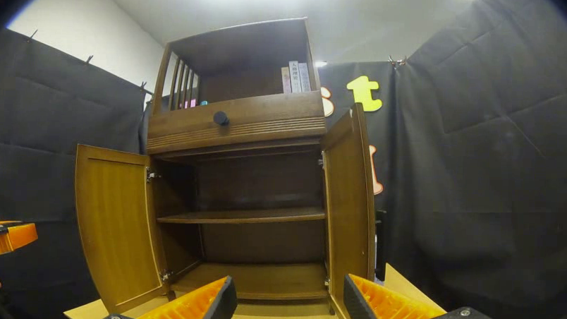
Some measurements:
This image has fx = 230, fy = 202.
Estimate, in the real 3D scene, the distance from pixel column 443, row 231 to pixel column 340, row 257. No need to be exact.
around 63 centimetres
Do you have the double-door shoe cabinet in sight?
yes
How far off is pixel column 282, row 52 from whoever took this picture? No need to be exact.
around 85 centimetres
